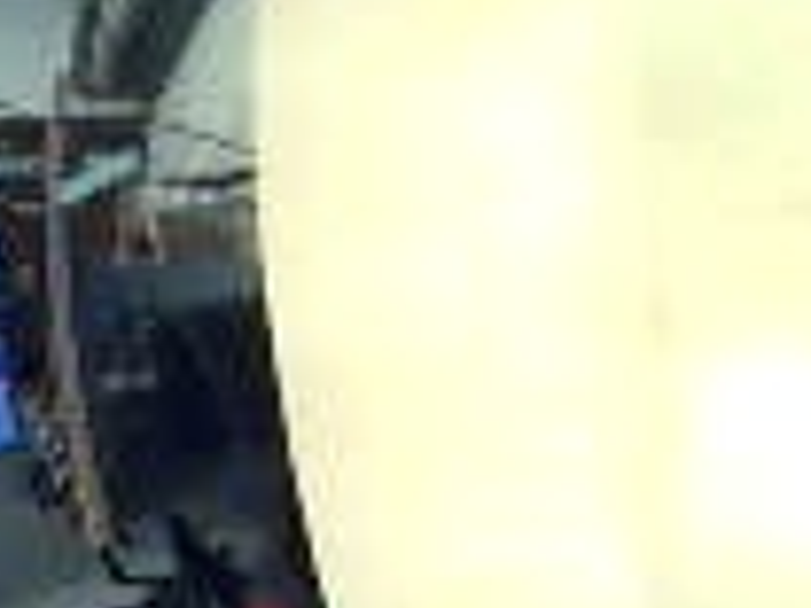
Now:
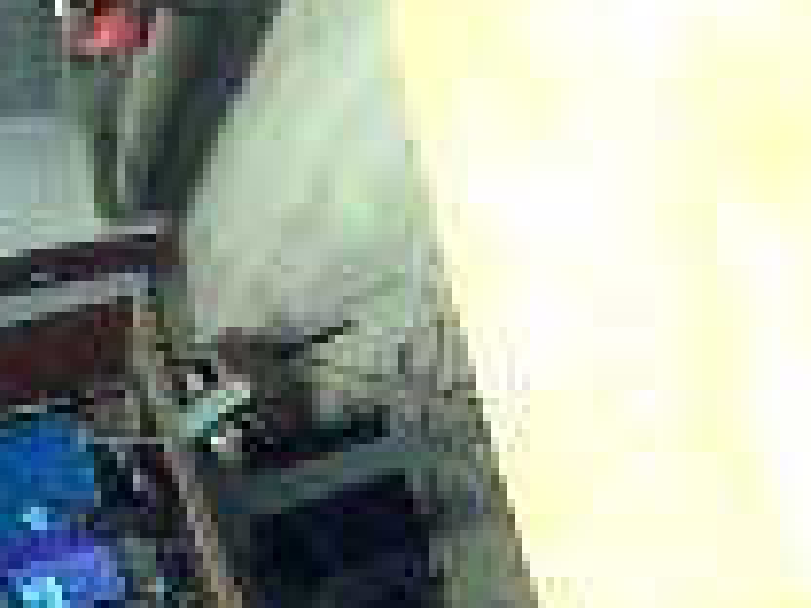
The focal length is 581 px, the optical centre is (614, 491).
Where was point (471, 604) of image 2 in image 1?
hidden
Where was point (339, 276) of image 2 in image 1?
hidden
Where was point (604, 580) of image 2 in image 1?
[302, 45]
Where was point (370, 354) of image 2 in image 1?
hidden
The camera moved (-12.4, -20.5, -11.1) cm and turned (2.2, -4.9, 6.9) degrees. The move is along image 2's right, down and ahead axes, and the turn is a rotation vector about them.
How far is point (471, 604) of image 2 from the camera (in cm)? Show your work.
In image 1: hidden, so can't triangulate
Depth by eye ≈ 188.5 cm
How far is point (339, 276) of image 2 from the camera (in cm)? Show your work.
In image 1: hidden, so can't triangulate
Depth by eye ≈ 188.9 cm
